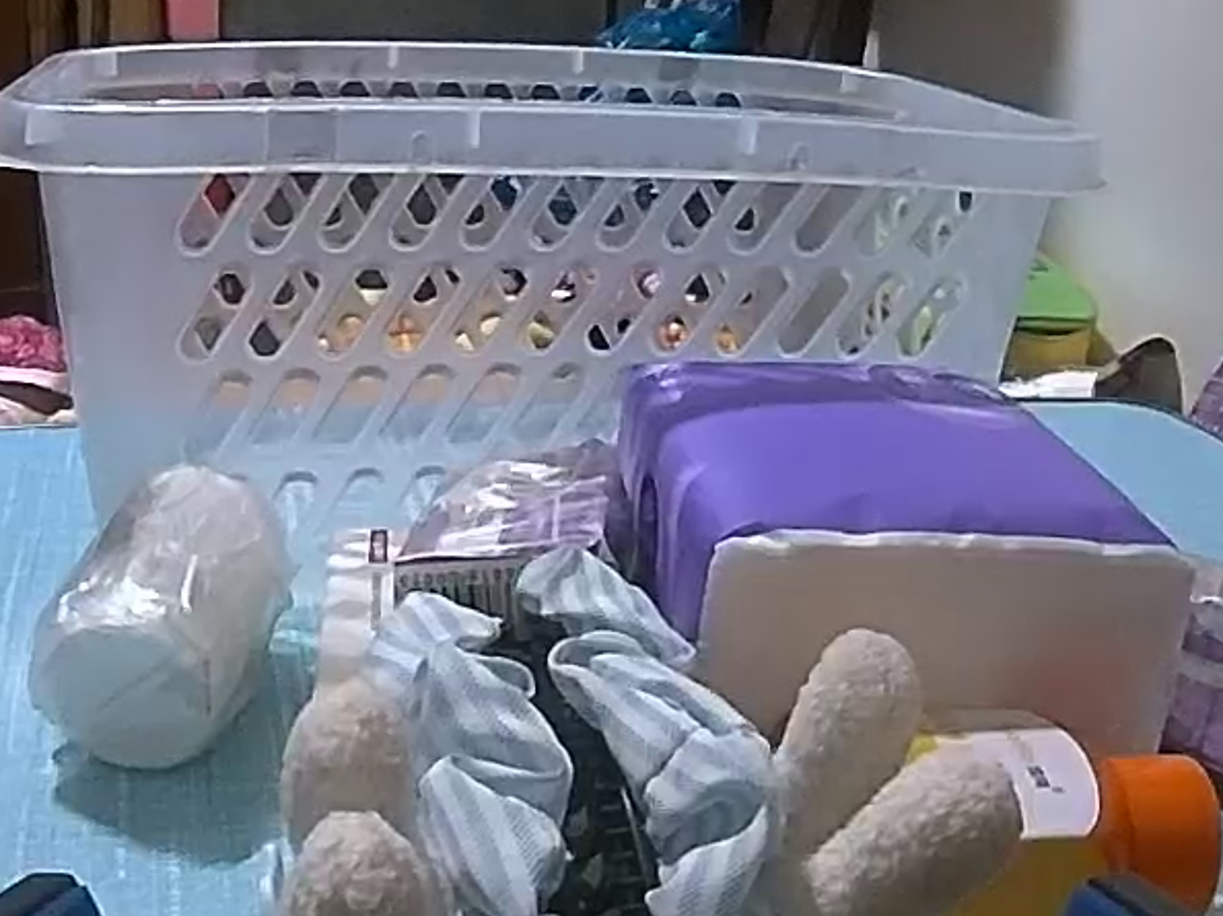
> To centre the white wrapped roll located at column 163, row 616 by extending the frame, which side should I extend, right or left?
Left.
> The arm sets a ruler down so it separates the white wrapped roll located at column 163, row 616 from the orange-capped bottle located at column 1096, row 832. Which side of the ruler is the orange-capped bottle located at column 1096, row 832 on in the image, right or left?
Right.
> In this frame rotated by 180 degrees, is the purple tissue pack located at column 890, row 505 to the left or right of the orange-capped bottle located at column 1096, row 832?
Right.
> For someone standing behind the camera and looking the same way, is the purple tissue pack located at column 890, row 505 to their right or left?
Right.
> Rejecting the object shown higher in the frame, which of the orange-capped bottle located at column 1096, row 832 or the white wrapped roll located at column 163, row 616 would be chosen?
The orange-capped bottle.
